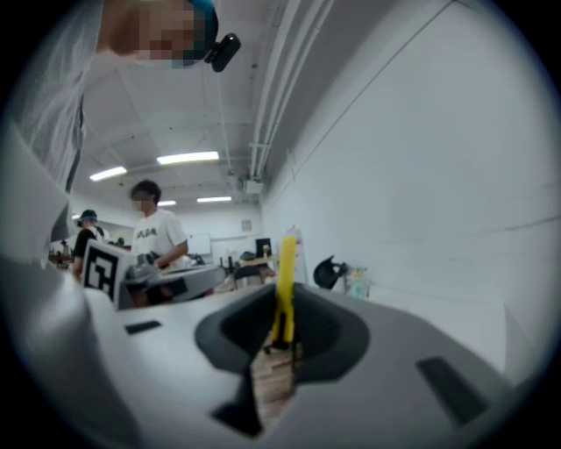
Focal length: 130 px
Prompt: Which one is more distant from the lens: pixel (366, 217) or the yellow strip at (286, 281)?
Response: Pixel (366, 217).

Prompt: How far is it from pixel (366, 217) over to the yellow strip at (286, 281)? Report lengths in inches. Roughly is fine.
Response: 38 in.

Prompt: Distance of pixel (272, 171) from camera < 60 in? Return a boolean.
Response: False

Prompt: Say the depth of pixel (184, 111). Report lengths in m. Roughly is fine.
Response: 1.73 m.

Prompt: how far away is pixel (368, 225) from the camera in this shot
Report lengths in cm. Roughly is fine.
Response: 85 cm.

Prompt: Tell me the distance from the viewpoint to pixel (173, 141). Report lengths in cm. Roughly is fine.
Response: 228 cm.

